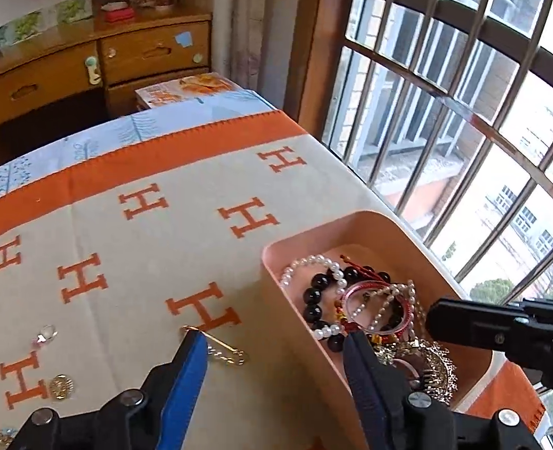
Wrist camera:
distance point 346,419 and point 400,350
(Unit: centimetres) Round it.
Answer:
6 cm
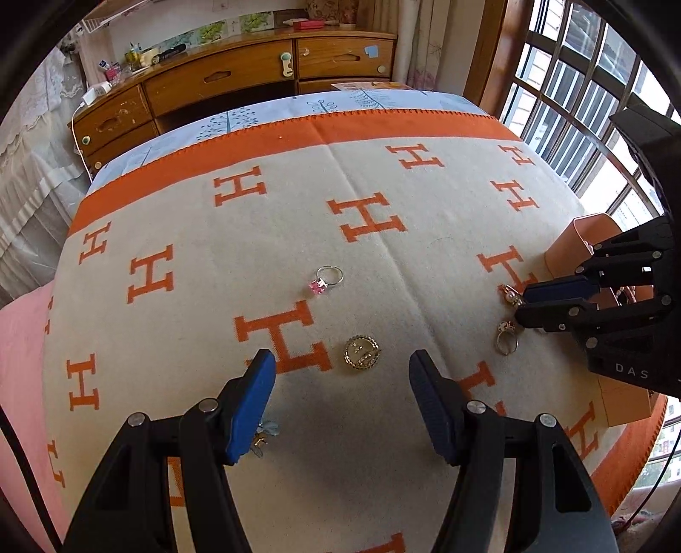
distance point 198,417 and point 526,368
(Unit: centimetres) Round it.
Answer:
18 cm
